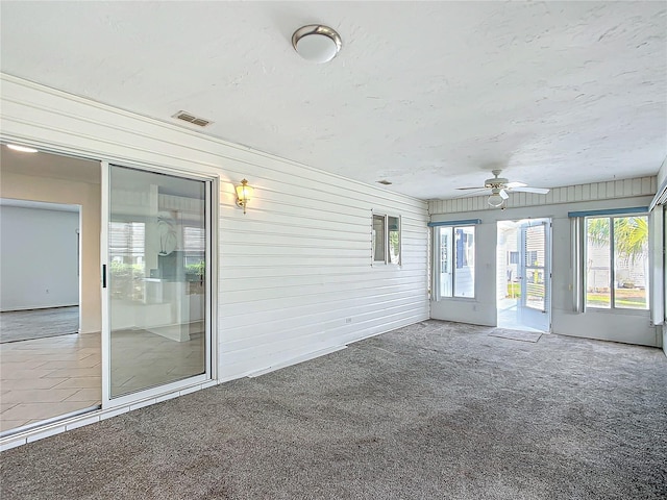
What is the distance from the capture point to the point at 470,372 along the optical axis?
13.8ft

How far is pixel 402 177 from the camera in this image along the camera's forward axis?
5648 mm

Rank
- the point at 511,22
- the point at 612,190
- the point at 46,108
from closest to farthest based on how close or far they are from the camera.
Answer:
the point at 511,22 < the point at 46,108 < the point at 612,190

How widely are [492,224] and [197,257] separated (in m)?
5.99

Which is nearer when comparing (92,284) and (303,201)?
(303,201)

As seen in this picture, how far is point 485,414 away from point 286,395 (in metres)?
1.93

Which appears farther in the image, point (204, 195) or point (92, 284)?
point (92, 284)

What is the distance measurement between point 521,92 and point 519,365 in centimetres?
349

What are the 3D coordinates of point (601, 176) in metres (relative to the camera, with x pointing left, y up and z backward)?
(-4.38, 1.20, -5.49)

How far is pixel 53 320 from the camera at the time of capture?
716 centimetres

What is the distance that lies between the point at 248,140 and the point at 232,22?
6.51 ft

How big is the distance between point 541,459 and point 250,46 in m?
3.46

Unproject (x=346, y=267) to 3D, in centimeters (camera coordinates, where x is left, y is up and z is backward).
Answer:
(-22, -29, -562)

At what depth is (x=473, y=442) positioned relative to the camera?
2.62 m

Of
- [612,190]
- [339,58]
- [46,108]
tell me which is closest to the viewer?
[339,58]

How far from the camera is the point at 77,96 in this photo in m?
2.82

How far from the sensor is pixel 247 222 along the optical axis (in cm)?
409

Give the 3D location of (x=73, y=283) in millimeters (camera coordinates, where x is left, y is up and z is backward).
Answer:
(7134, -929, -9227)

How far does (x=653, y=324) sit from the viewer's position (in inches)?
212

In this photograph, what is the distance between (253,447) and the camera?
2533 mm

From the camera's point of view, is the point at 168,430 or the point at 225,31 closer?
the point at 225,31

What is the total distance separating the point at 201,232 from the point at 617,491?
404 centimetres

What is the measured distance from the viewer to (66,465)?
7.57ft
